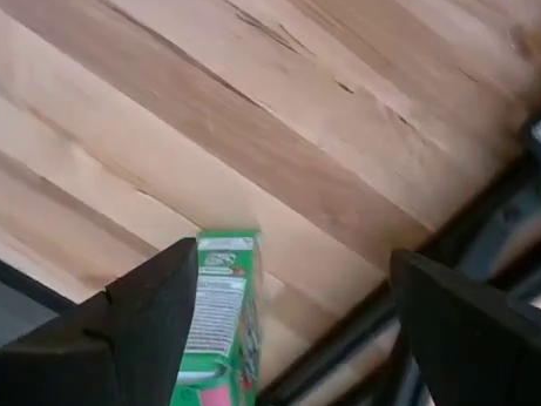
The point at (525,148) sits 0.224 m from the camera.
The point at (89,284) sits 0.306 m from the camera.
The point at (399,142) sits 0.229 m from the camera.
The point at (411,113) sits 0.221 m from the camera.
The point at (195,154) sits 0.245 m from the camera.
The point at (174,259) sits 0.094 m from the camera.
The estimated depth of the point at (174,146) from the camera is 0.244 m.
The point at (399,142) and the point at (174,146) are 0.141 m apart.
